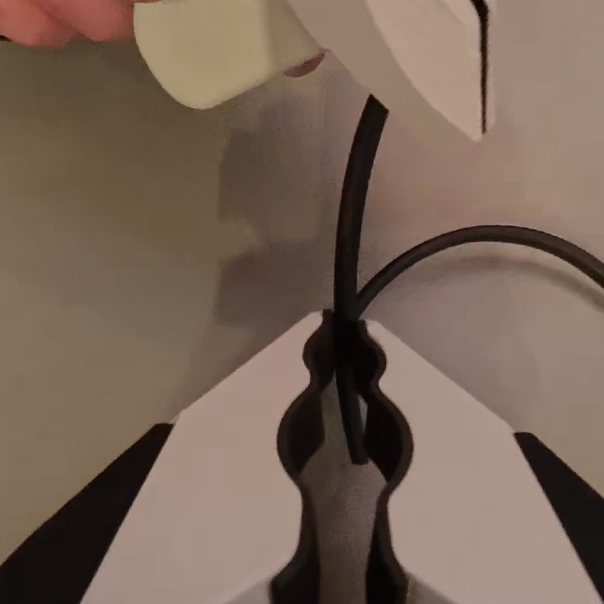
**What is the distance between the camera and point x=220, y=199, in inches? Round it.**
7 inches

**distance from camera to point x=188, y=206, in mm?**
181 millimeters

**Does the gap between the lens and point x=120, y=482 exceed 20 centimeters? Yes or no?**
no

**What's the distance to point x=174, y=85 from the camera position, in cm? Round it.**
13 centimeters

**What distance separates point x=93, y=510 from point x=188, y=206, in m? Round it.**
0.12 meters

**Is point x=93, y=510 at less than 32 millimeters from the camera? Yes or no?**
no

